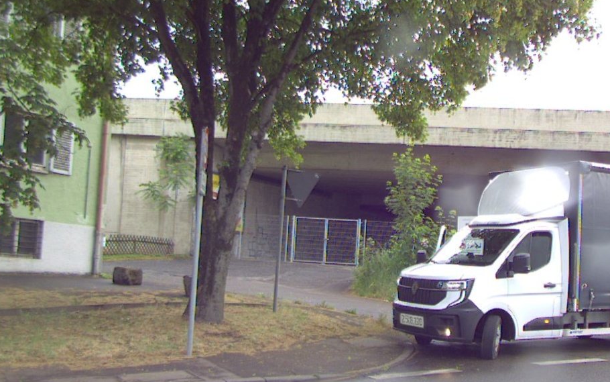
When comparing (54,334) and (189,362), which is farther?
(54,334)

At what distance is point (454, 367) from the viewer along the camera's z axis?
9075mm

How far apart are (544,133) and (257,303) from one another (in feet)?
66.9

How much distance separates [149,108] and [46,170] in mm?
15722

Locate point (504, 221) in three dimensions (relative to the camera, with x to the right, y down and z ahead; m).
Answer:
(3.42, 0.49, 11.13)

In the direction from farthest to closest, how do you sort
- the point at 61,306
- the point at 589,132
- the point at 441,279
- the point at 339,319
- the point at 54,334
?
the point at 589,132
the point at 339,319
the point at 61,306
the point at 441,279
the point at 54,334

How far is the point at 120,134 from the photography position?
33.5m

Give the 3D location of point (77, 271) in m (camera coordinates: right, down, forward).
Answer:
(-6.06, 2.08, 17.87)

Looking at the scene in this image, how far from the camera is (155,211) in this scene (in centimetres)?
3281

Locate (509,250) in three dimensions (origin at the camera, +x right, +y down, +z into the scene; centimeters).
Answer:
(333, 92, 1054)

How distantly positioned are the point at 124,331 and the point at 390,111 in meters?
8.14

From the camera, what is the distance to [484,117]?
1178 inches

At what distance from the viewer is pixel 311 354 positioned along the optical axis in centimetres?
964

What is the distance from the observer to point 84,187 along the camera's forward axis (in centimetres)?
1841

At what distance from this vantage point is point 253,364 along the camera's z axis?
8.63 meters

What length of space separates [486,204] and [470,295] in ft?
7.68

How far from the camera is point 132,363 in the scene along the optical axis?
8.52 meters

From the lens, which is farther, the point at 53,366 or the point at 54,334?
the point at 54,334

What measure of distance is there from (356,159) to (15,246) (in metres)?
19.4

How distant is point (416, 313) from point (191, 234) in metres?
3.78

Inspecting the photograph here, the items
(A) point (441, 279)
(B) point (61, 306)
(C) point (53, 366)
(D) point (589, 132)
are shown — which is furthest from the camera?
(D) point (589, 132)

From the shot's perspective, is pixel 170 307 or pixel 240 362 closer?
pixel 240 362

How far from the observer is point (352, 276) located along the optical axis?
893 inches
